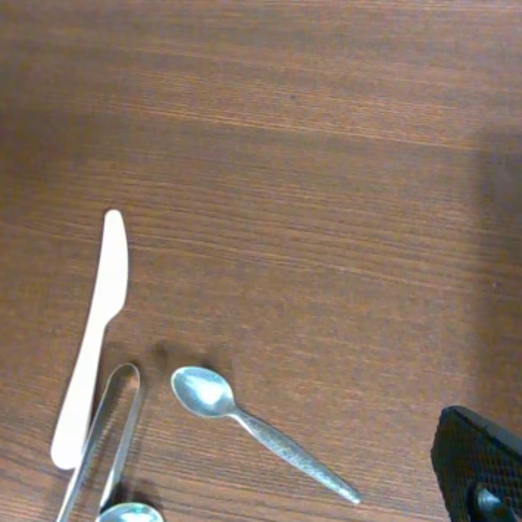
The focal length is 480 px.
### Which is nearer to bumping into the bottom border of the picture: the white knife at (111,287) or the small spoon at (202,388)?
a) the white knife
b) the small spoon
b

### Does the left side of the frame lie nearer to the white knife at (111,287) than the right side does?
a) no
b) yes
b

### In top-left-origin pixel coordinates, is the y of the white knife at (111,287) minus the y of the small spoon at (202,388) negative or positive?
a) negative
b) positive
a

### If someone looks at a mirrored copy of this photo, which side, right or left, should they search for the white knife at (111,287)?
a) left
b) right
b

